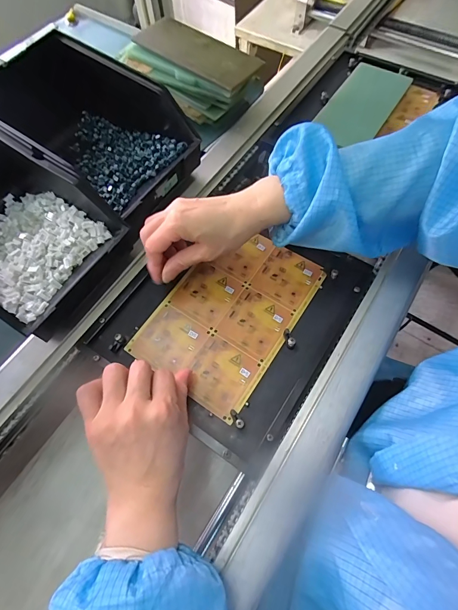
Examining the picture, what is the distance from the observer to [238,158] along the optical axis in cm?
49.4

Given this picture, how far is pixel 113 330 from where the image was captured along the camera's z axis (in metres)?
0.38

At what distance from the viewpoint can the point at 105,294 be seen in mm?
400

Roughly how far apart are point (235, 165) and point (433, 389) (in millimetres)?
381

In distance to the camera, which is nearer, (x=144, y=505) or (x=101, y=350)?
(x=144, y=505)

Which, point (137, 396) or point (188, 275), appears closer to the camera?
point (137, 396)

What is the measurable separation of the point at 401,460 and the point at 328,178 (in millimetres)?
237

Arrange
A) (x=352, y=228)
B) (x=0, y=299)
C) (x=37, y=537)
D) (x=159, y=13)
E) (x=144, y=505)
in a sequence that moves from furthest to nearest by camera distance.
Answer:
(x=159, y=13)
(x=37, y=537)
(x=0, y=299)
(x=352, y=228)
(x=144, y=505)

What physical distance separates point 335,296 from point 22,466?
443 millimetres

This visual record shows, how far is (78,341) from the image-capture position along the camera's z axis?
0.37 meters

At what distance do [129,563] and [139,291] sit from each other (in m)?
0.26

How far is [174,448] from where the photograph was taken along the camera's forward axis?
271 mm

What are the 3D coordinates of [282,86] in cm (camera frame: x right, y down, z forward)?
(8.6, -34.9, 53.6)

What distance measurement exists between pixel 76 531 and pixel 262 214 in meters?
0.42

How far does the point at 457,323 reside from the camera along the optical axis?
44.37 inches

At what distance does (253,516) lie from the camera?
0.29 metres

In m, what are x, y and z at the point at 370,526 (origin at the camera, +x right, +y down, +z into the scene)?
(0.096, 0.151, 0.229)

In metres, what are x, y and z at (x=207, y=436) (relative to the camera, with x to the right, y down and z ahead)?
(-0.021, 0.129, 0.328)

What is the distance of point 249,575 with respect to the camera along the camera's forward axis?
28.2 cm

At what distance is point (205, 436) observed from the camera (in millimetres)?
328

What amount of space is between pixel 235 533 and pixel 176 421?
11.7 centimetres

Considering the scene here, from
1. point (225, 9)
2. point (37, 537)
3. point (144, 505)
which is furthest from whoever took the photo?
point (225, 9)

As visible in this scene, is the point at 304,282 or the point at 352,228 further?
the point at 304,282
